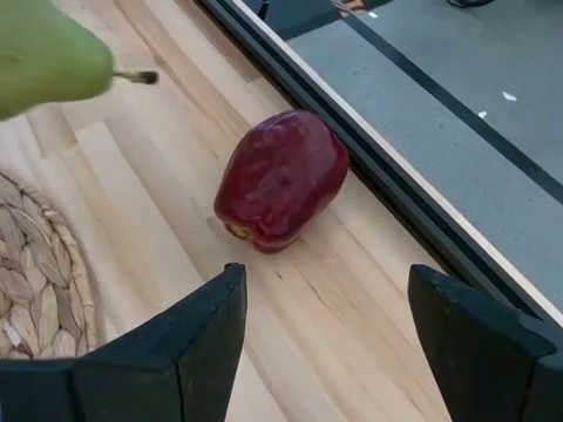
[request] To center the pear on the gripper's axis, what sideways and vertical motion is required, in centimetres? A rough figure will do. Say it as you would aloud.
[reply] Fourteen centimetres to the left, six centimetres up
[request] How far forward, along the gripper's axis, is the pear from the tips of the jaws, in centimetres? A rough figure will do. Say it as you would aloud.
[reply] Eight centimetres
